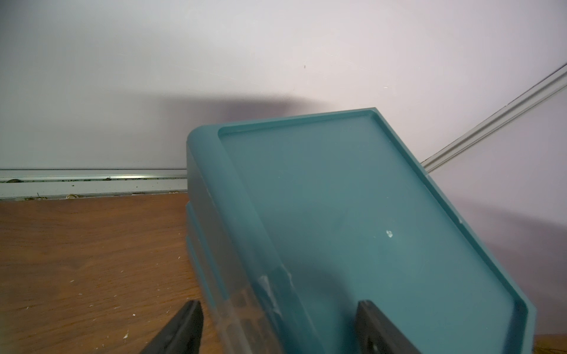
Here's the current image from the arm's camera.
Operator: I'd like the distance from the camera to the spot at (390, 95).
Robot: It's roughly 0.325 metres from the lens.
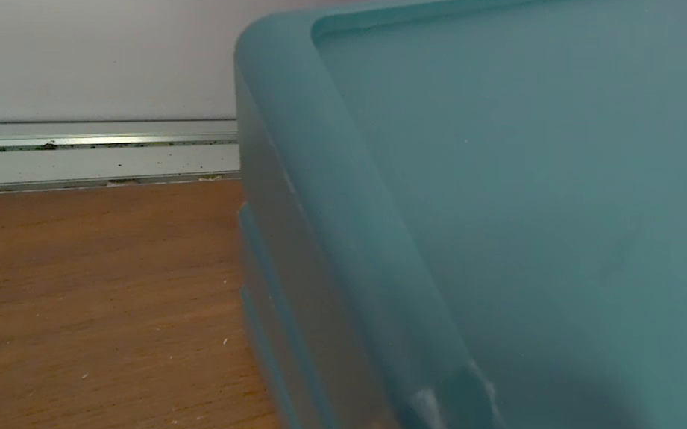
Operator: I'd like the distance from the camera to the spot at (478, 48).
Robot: It's roughly 0.128 metres from the lens.
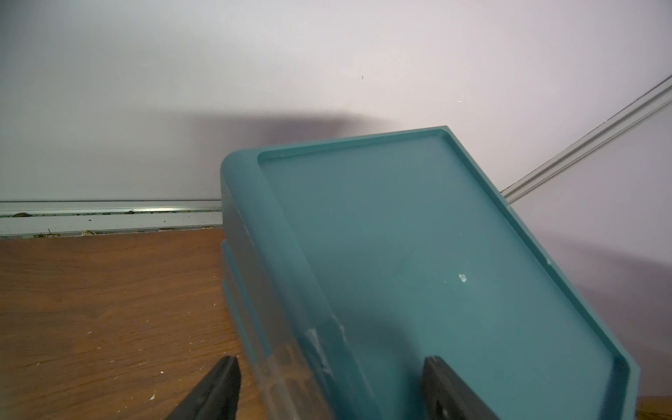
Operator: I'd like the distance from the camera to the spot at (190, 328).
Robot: It's roughly 0.259 metres from the lens.
